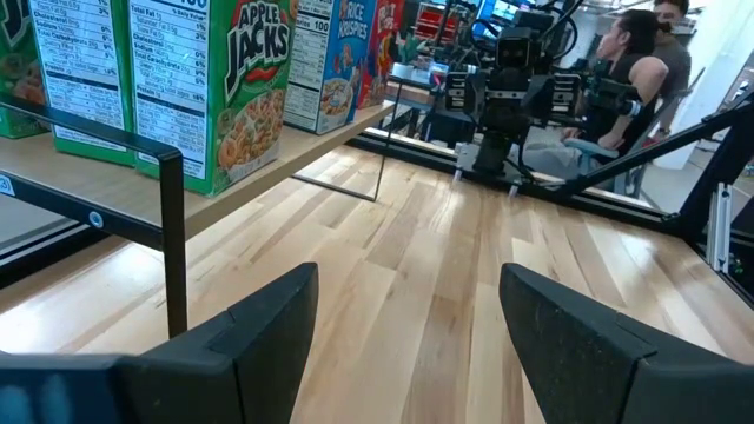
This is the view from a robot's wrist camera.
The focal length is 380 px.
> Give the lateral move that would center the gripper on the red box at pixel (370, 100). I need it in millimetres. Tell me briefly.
Roughly 22 mm to the left.
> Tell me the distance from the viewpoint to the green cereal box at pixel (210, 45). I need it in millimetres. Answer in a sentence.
The green cereal box at pixel (210, 45) sits about 152 mm away.
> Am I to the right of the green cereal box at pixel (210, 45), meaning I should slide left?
Yes.
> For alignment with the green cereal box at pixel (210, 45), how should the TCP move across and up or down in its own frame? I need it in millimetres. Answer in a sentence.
The sideways and vertical offset from the gripper's axis to the green cereal box at pixel (210, 45) is 78 mm to the left and 68 mm up.
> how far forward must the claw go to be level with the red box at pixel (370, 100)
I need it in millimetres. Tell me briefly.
Roughly 363 mm ahead of the tips.
